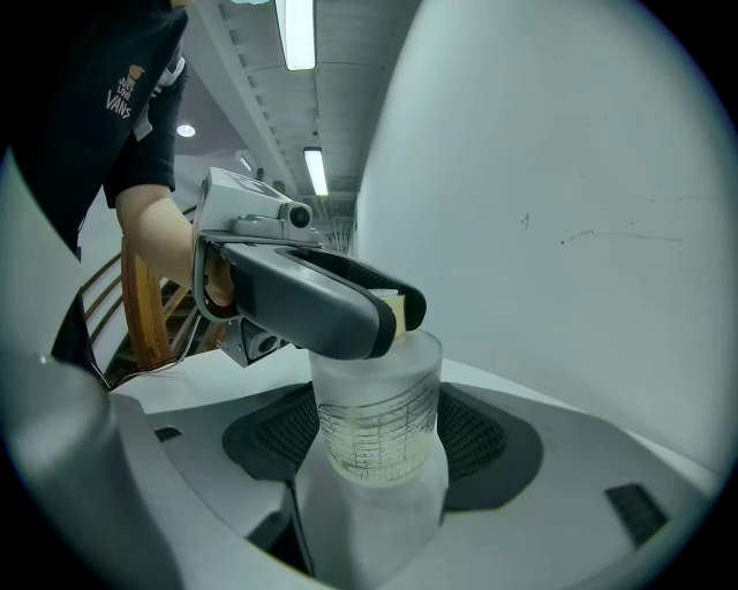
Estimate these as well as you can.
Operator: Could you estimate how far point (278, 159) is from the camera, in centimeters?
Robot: 189.6
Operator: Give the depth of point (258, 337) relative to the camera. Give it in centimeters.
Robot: 11.4
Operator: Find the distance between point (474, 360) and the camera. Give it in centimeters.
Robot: 33.2
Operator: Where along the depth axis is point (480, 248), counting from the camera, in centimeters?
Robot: 31.8
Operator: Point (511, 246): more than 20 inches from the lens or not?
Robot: no
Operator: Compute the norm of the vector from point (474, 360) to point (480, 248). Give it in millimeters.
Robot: 238
